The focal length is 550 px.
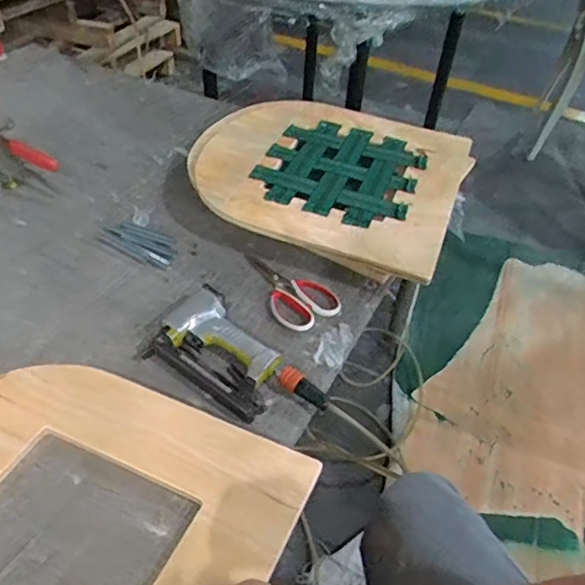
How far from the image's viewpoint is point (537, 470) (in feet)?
4.00

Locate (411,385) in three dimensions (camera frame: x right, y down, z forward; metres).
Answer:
(0.297, 0.232, 1.384)

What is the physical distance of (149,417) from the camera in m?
0.68

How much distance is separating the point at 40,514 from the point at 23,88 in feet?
3.58

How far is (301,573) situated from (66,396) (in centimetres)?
62.1

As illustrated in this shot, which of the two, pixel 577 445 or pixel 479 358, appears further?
pixel 479 358

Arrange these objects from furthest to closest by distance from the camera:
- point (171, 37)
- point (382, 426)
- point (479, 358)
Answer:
point (171, 37) > point (479, 358) > point (382, 426)

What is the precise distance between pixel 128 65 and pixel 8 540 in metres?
2.17

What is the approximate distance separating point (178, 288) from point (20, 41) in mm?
2049

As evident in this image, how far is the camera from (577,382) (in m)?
1.41

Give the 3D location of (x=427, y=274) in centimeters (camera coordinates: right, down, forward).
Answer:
(20.1, -2.8, 83.1)

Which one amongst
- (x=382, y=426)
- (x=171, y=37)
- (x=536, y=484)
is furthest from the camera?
(x=171, y=37)

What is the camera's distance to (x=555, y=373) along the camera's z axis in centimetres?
141.4

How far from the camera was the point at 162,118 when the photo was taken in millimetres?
1242

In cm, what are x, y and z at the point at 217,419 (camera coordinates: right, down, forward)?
(-9.3, 15.7, 68.5)

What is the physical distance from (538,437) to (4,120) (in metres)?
1.39

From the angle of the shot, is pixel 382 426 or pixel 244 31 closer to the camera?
pixel 382 426

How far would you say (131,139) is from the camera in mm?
1163

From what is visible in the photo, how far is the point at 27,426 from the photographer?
0.66m

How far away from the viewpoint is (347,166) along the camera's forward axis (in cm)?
100.9

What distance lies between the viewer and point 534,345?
4.831 feet

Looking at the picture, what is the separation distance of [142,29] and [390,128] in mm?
1793

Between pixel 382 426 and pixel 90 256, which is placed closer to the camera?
pixel 90 256
